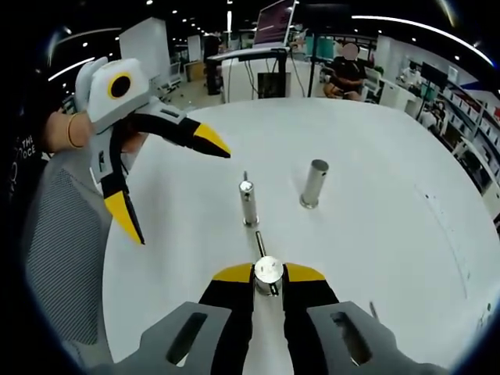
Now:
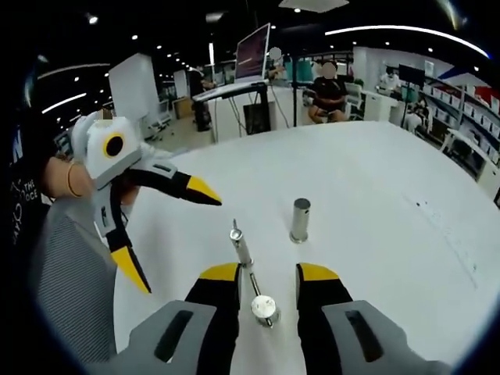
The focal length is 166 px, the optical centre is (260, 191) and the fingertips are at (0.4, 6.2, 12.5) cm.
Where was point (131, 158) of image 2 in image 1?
[137, 101]
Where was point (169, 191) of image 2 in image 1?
[174, 139]
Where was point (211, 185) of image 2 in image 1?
[221, 135]
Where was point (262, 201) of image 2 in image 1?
[274, 160]
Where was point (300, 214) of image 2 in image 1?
[316, 176]
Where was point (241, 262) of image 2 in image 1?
[247, 219]
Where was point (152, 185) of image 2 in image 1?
[157, 132]
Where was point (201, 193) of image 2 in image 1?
[209, 142]
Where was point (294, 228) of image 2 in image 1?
[306, 191]
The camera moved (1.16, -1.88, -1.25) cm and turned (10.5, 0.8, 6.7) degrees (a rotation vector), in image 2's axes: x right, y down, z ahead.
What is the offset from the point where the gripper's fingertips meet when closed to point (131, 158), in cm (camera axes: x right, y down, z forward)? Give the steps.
Match in image 1: (137, 101)
Lens distortion: too large to triangulate
Depth: about 15.0 cm
Right of the camera: about -15.2 cm
Down from the camera: about -3.9 cm
Offset = (right, down, depth) - fingertips = (-15.2, -3.9, 15.0) - (0.4, 6.2, 12.5) = (-15.6, -10.1, 2.5) cm
Would closing now pinch that exact spot? no
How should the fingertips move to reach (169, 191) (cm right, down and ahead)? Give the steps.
Match in image 1: (174, 139)
Lens distortion: too large to triangulate
Depth: about 18.0 cm
Right of the camera: about -11.0 cm
Down from the camera: about 0.1 cm
Offset = (right, down, depth) - fingertips = (-11.0, 0.1, 18.0) - (0.4, 6.2, 12.5) = (-11.4, -6.1, 5.5) cm
Would closing now pinch that exact spot? no
